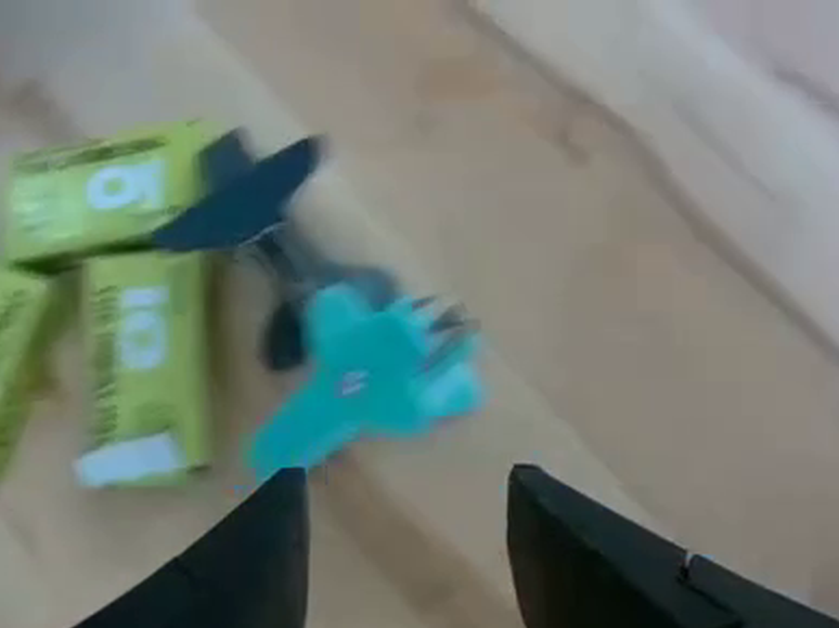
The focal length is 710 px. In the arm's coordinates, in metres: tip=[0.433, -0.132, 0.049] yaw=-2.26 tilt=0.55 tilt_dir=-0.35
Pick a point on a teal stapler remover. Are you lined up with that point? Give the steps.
Teal stapler remover: pixel (360, 384)
Where the gripper would land: (453, 507)
Error right in the picture ≈ -0.014 m
Error up in the picture ≈ 0.023 m
Picture right, in the arm's axes = (cos(yaw), sin(yaw)) = (cos(-2.26), sin(-2.26)) = (-0.636, -0.772)
Picture up, in the arm's axes = (-sin(yaw), cos(yaw)) = (0.772, -0.636)
Move = error right × picture right + error up × picture up = -0.014 × (-0.636, -0.772) + 0.023 × (0.772, -0.636) = (0.027, -0.004) m
Target = tip + move = (0.433, -0.132) + (0.027, -0.004) = (0.460, -0.136) m
Distance to move = √(0.027² + (-0.004)²) = 0.027 m
Lined up (within 0.02 m)? 0.027 ≥ 0.02, so no
